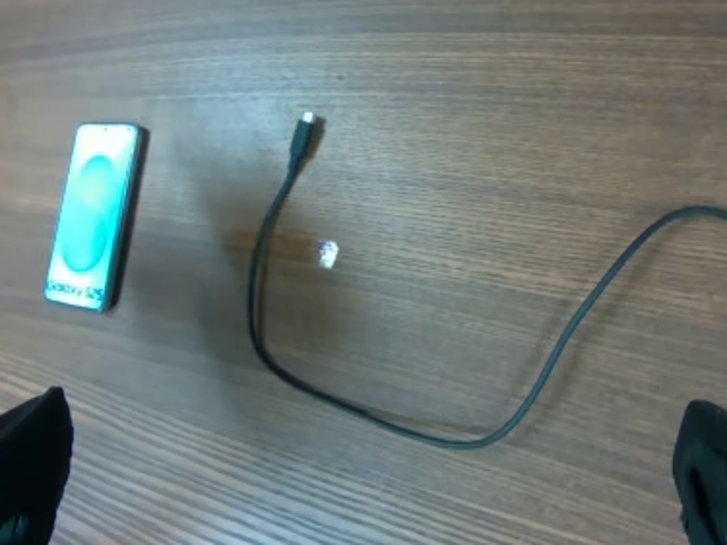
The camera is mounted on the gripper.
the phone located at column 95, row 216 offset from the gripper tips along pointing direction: 36 cm
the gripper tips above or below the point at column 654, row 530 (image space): above
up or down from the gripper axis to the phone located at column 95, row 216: down
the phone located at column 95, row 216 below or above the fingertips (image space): above
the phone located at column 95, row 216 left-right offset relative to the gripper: 22 cm to the left
